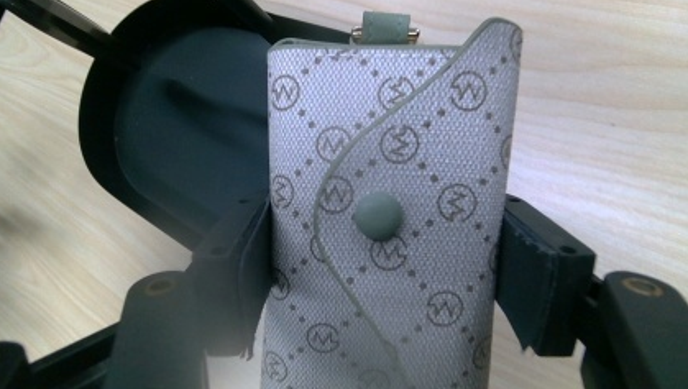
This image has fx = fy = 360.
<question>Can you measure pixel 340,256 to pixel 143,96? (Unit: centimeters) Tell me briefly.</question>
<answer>About 27.8 centimeters, straight-line.</answer>
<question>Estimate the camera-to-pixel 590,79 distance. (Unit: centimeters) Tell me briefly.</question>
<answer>Depth: 17.9 centimeters.</answer>
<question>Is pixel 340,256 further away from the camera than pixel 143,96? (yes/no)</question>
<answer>no</answer>
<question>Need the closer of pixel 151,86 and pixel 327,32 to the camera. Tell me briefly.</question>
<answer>pixel 327,32</answer>
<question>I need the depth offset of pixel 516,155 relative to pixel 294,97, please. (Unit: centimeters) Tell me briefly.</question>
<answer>It's 10.7 centimeters farther away.</answer>
